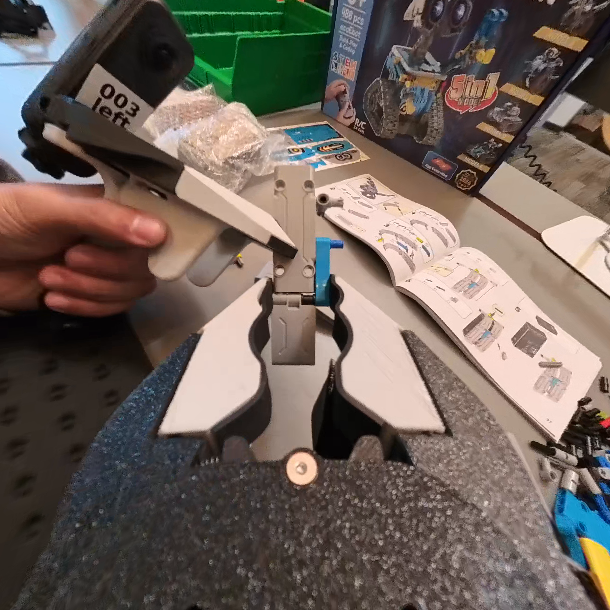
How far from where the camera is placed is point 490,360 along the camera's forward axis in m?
0.24

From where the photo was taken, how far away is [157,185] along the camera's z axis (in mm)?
124

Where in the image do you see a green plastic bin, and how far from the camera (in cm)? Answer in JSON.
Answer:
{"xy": [264, 49], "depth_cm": 36.7}

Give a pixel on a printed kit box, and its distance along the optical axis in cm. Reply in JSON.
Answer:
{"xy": [462, 82], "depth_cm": 33.1}

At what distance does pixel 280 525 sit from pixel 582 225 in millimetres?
595

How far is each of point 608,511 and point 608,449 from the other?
0.06 metres

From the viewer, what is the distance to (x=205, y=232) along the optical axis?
0.444ft

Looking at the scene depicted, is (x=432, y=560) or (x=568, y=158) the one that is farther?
(x=568, y=158)

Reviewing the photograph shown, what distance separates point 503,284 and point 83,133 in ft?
1.23

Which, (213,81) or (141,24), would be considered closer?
(141,24)

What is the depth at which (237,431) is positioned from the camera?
0.07 m

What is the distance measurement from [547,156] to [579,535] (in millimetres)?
3352

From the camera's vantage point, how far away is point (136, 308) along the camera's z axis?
0.22 m

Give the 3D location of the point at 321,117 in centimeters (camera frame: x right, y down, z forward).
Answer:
(3.0, -35.3, 48.1)

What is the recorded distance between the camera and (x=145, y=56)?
0.16 meters

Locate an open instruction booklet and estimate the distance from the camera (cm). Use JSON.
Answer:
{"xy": [462, 297], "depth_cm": 26.9}

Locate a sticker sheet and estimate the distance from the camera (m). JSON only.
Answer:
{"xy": [313, 148], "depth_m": 0.415}

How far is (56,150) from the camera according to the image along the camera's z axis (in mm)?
159

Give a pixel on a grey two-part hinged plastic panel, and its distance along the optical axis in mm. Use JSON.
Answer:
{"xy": [294, 224], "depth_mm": 141}

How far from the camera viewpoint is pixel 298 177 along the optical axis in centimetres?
14.3

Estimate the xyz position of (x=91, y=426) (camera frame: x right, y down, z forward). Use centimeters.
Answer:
(-12.9, 7.3, 15.5)
